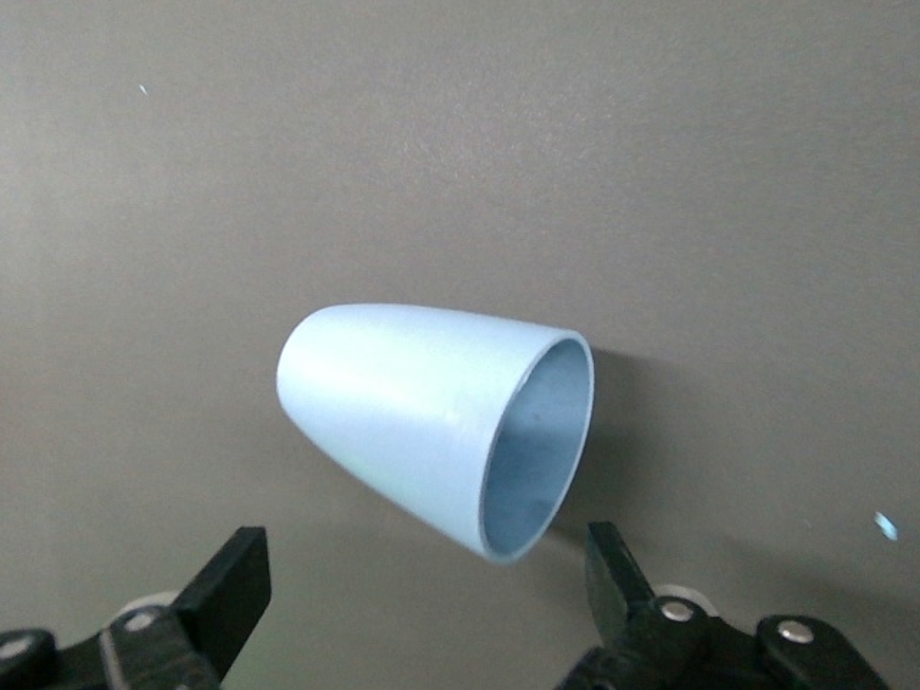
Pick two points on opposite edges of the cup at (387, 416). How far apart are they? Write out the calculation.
True size ≈ 10.8 cm
Endpoints: (279, 395), (580, 455)
Apparent size = √((580 - 279)² + (455 - 395)²) = 307 px
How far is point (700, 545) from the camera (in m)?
0.20
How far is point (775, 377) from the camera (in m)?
0.18
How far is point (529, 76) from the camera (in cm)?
21.3
